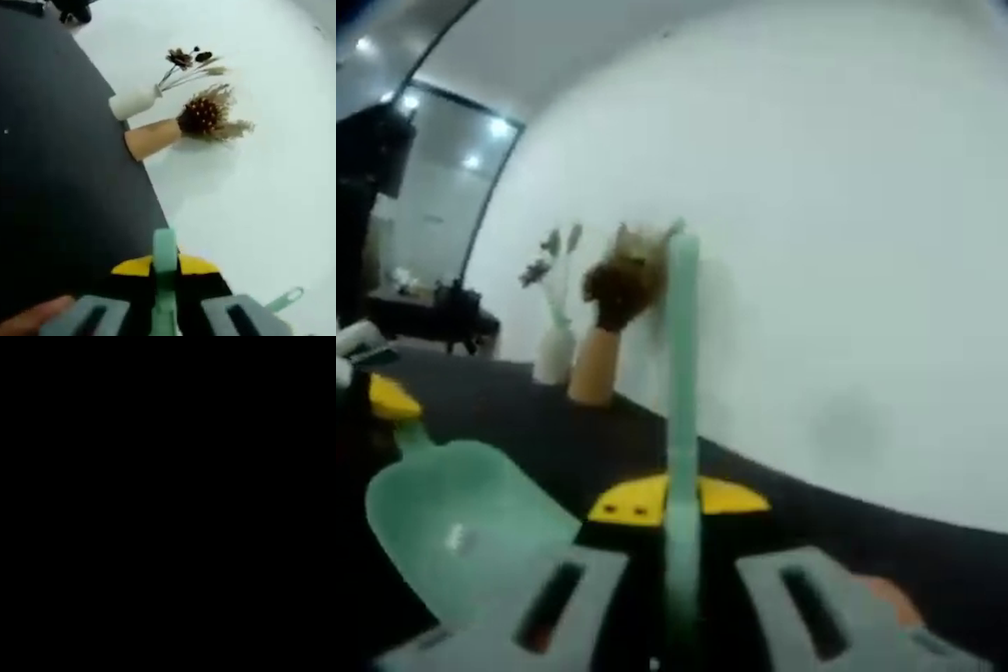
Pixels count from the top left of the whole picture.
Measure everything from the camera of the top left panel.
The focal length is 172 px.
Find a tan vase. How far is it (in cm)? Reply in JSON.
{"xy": [151, 137], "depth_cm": 42.4}
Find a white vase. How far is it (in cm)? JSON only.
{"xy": [134, 103], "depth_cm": 41.2}
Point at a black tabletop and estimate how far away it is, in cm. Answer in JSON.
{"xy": [35, 189], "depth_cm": 9.3}
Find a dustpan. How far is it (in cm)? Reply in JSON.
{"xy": [163, 258], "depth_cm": 9.4}
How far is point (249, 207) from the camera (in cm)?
54.0
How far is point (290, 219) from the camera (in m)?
0.524
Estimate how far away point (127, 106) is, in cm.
41.3
